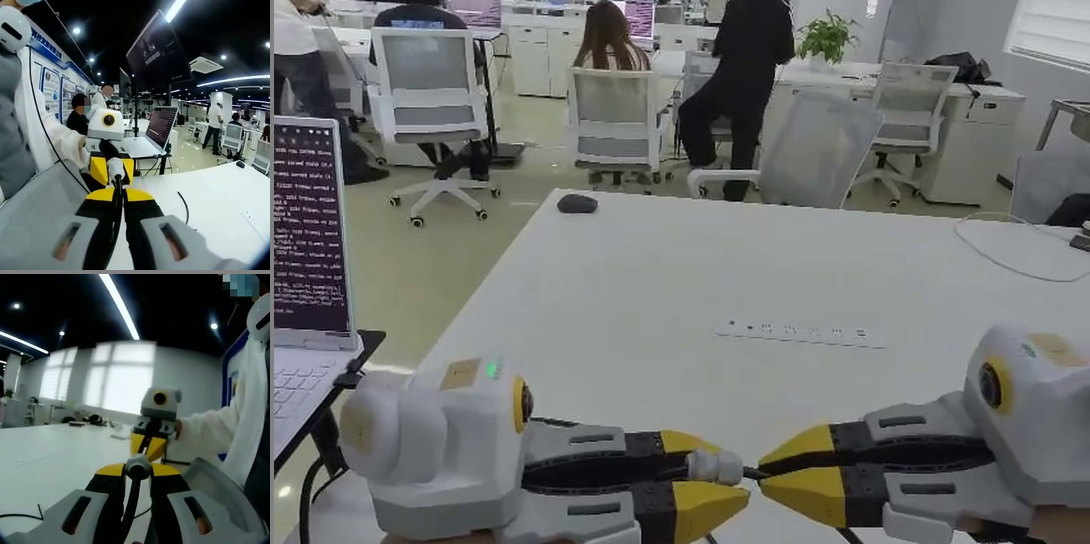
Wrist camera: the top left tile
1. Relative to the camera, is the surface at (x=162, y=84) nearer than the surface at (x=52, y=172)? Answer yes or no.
no
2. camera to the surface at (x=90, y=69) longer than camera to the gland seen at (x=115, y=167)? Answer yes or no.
yes
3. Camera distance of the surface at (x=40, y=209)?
0.149m
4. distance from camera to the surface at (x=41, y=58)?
1.234m
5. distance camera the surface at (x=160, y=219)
0.057m
